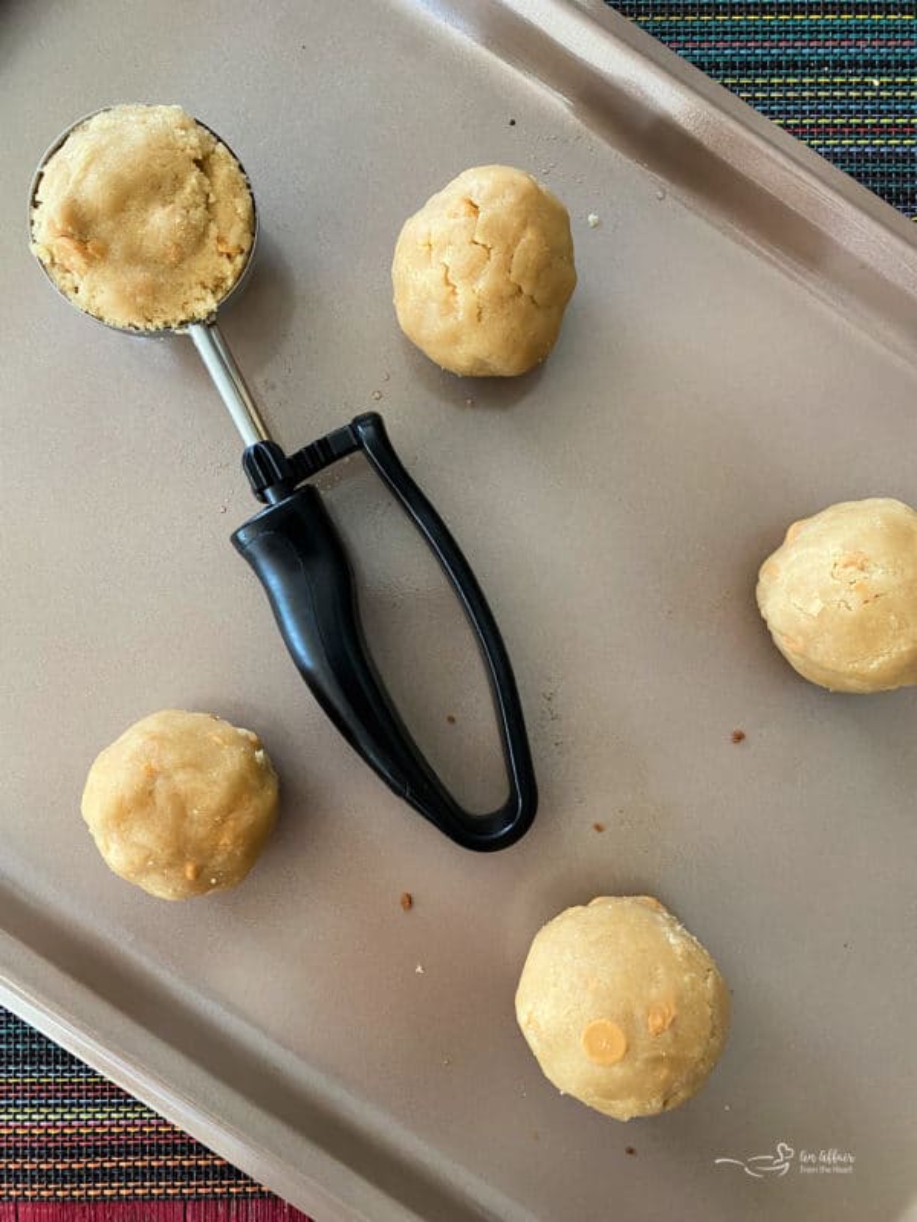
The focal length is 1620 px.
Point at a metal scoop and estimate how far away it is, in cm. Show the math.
Pixel: (329, 588)
Edges: (78, 124), (500, 845)
Apparent size = sqrt((500 - 78)**2 + (845 - 124)**2) = 835 px
True size ~ 20.3 cm
Depth = focal length * true size / apparent size = 1620 * 20.3 / 835 = 39.4 cm
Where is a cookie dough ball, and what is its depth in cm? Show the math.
Pixel: (622, 1007)
Edges: (569, 908), (676, 1106)
Apparent size = sqrt((676 - 569)**2 + (1106 - 908)**2) = 225 px
True size ~ 5.4 cm
Depth = focal length * true size / apparent size = 1620 * 5.4 / 225 = 38.9 cm
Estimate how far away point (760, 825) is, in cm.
41.5
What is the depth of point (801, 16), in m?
0.446
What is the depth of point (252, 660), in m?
0.416
